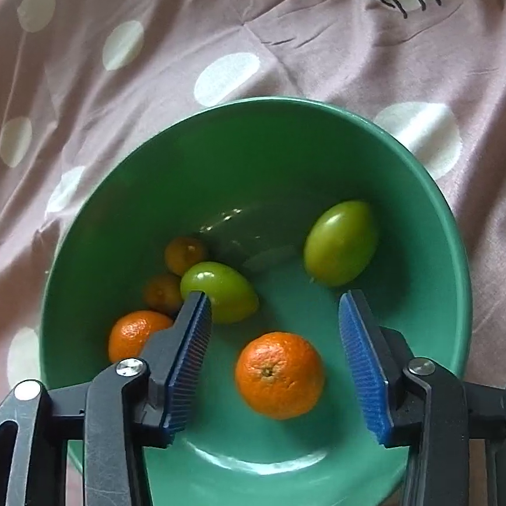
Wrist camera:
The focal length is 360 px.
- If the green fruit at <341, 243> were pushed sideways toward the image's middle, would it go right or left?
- Left.
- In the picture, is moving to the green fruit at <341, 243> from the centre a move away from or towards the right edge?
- Towards.
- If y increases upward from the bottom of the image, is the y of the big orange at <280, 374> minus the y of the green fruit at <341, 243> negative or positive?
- Negative.
